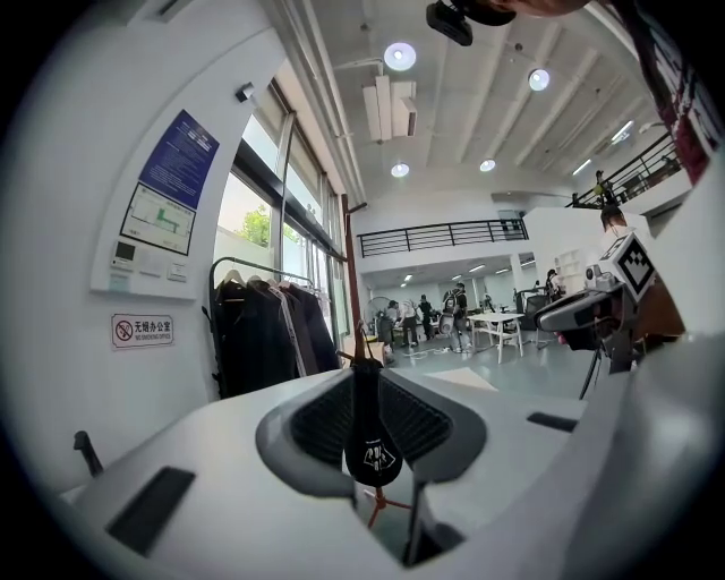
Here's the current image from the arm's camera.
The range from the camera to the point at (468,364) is 2583 mm.
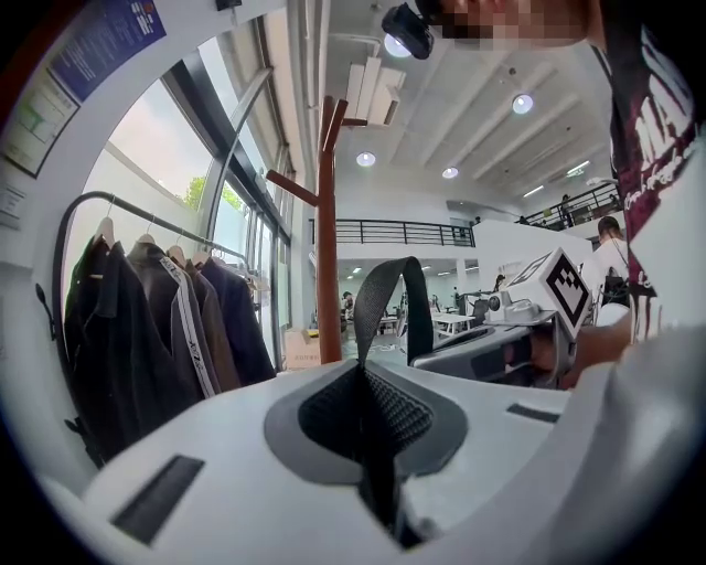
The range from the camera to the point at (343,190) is 4833 mm.
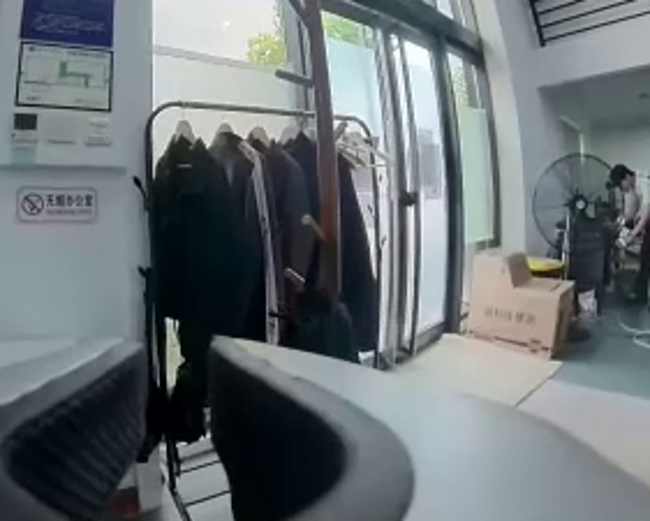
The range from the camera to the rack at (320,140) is 603 mm.
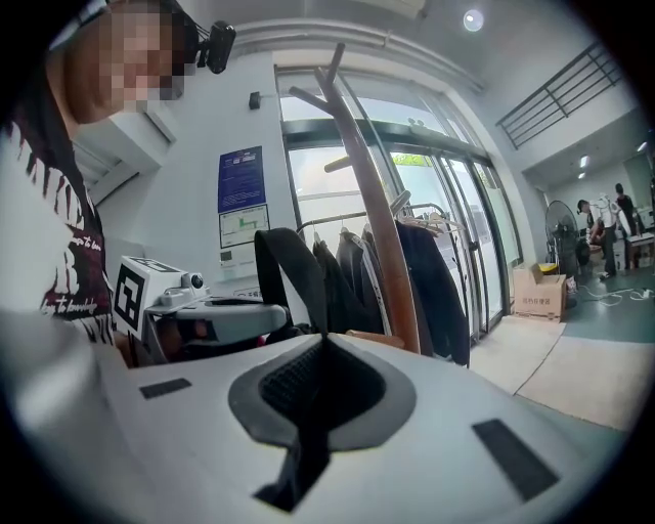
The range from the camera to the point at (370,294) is 574 mm.
